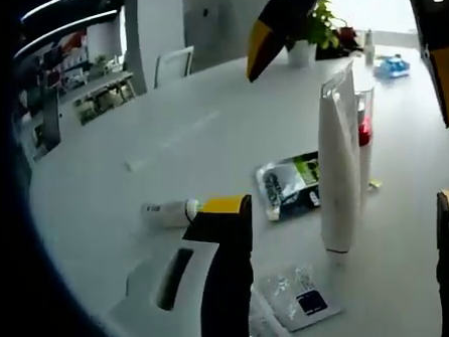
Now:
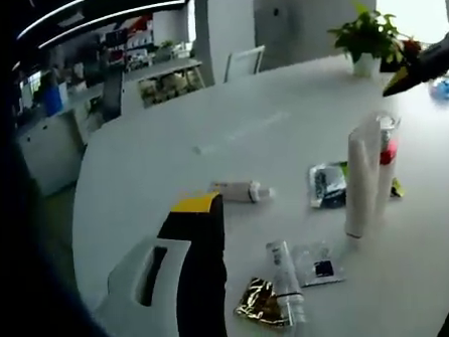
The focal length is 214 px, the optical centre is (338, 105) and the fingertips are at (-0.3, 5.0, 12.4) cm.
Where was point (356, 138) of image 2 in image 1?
[332, 99]
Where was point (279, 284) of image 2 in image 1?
out of view
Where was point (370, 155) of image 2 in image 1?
[350, 125]
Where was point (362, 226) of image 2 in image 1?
[350, 236]
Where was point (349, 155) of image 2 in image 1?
[321, 130]
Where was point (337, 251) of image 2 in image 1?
[320, 276]
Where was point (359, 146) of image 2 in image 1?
[337, 111]
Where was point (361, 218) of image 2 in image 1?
[348, 224]
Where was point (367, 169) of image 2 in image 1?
[349, 148]
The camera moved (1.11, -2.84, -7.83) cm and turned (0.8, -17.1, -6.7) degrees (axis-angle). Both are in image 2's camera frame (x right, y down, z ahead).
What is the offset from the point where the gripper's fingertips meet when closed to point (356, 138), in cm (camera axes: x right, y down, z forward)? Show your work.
In image 1: (332, 99)
Lens distortion: small
With the camera's turn undone = (332, 99) rotated by (-0.8, 17.1, 6.7) degrees = (398, 105)
Parallax in x = 398 − 356 = 42 px
Pixels from centre = 398 − 338 = 60 px
Depth = (focal length × move right − pixels from centre × move ahead) / parallax = (214 × 1.11 − 60 × (-7.83)) / 42 = (237.54 − (-469.8)) / 42 = 707.34 / 42 = 16.8 cm
Right of the camera = (x − centre x) × depth / focal length = (356 − 338) × 16.8 / 214 = 1.4 cm
Down from the camera = (y − centre y) × depth / focal length = (138 − 105) × 16.8 / 214 = 2.6 cm
From the fingertips = (right, down, depth) − fingertips = (1.4, 2.6, 16.8) − (-0.3, 5.0, 12.4) = (1.7, -2.4, 4.4) cm
Between the fingers? no
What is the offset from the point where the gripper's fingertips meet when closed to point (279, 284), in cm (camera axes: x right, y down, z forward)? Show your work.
In image 1: out of view, so can't triangulate
Estimated depth ≈ 16.4 cm
Right of the camera ≈ -6.4 cm
Down from the camera ≈ 19.5 cm
From the fingertips = (right, down, depth) − fingertips = (-6.4, 19.5, 16.4) − (-0.3, 5.0, 12.4) = (-6.1, 14.5, 4.0) cm
Between the fingers? no
